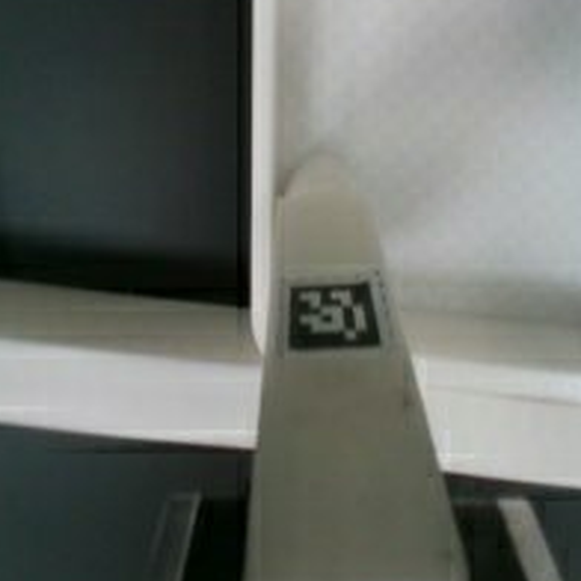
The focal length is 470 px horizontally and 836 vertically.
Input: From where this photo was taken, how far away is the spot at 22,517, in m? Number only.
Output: 0.229
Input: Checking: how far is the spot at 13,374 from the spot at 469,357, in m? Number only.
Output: 0.170
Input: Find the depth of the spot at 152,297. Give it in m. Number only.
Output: 0.200
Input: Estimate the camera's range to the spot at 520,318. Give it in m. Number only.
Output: 0.195
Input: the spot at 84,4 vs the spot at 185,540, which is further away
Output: spot at 84,4
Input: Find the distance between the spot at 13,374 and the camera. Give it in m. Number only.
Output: 0.180
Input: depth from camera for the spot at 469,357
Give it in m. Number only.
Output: 0.174
